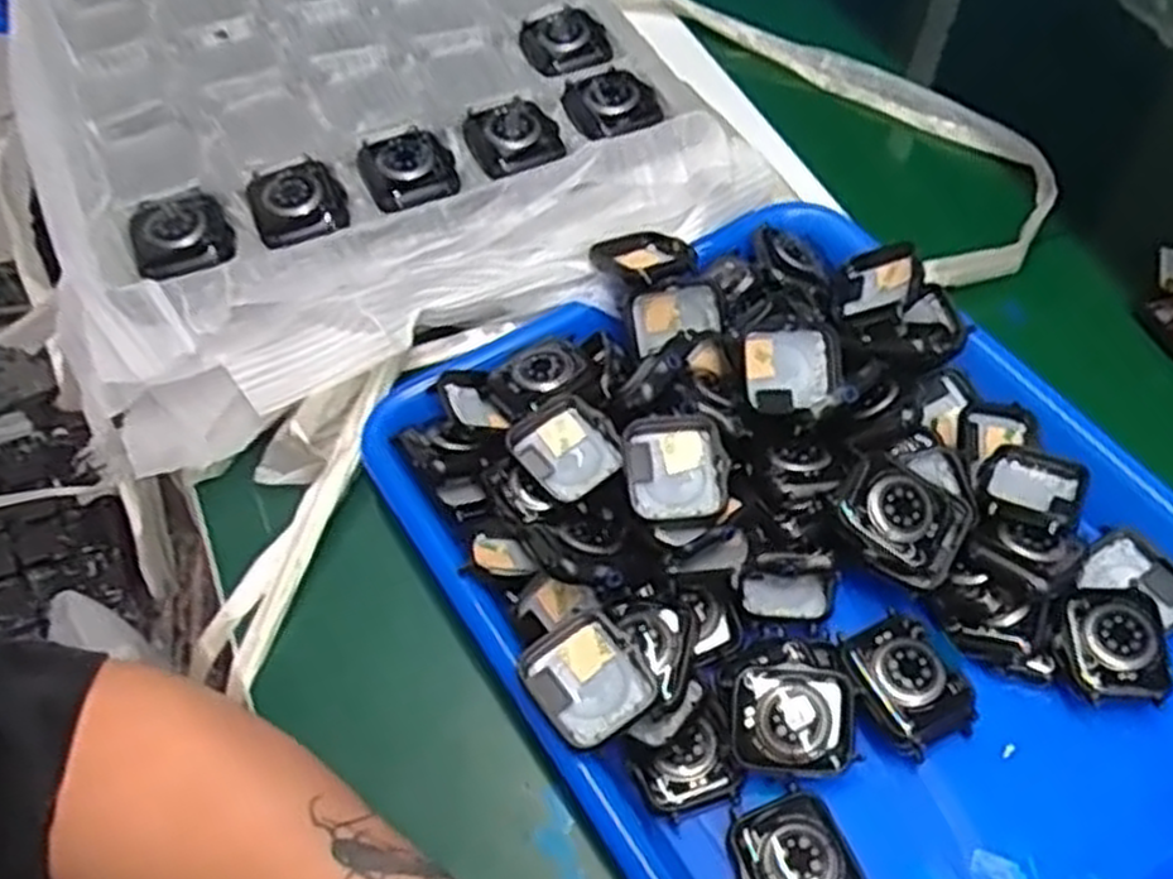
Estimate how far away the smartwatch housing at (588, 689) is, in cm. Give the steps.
Opposite edges: (552, 630), (623, 730)
Actual span ≈ 4.2 cm
Span in the image = sqrt((623 - 552)^2 + (730 - 630)^2) = 123 px
Focal length ≈ 980 px
Depth = focal length * actual span / span in the image = 980 * 4.2 / 123 = 33.5 cm
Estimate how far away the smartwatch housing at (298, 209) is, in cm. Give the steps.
Opposite edges: (253, 220), (345, 191)
Actual span ≈ 4.2 cm
Span in the image = sqrt((345 - 253)^2 + (220 - 191)^2) = 96 px
Depth = focal length * actual span / span in the image = 980 * 4.2 / 96 = 42.9 cm
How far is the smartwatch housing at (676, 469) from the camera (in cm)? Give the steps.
Opposite edges: (622, 468), (730, 468)
Actual span ≈ 4.0 cm
Span in the image = 730 - 622 = 108 px
Depth = focal length * actual span / span in the image = 980 * 4.0 / 108 = 36.3 cm
